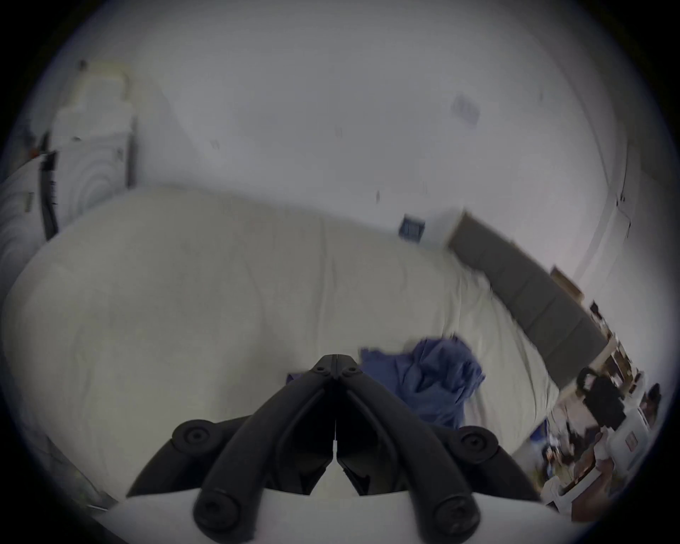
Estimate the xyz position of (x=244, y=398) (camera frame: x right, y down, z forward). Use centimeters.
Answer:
(-13.9, 18.2, 23.1)

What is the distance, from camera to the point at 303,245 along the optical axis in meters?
0.634

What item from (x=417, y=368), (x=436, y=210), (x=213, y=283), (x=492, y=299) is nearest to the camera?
(x=417, y=368)

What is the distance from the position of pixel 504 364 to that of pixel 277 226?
0.904 m

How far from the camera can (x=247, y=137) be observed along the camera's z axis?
2.643ft

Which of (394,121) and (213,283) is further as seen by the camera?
(394,121)

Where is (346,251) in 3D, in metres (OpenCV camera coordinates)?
(0.021, -0.072, 0.689)

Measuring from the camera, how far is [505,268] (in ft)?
2.521

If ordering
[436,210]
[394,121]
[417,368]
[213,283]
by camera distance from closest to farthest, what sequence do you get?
[417,368] → [213,283] → [394,121] → [436,210]

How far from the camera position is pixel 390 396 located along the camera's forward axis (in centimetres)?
6.9

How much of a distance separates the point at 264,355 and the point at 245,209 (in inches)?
25.03

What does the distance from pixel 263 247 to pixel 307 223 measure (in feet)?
0.936

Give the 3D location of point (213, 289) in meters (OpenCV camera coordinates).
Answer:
(-0.265, 0.035, 0.366)

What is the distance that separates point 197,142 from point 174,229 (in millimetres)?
689

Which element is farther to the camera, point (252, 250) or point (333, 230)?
point (333, 230)

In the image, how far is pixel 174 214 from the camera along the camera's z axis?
535mm

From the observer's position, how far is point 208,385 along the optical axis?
0.732 feet

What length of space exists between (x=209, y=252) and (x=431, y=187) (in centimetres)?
120.1

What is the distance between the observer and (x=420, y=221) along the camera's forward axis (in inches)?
47.88

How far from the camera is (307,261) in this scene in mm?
565

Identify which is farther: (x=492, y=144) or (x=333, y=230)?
(x=492, y=144)

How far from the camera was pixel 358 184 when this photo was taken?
1038 mm

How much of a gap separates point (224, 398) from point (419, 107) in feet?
4.478
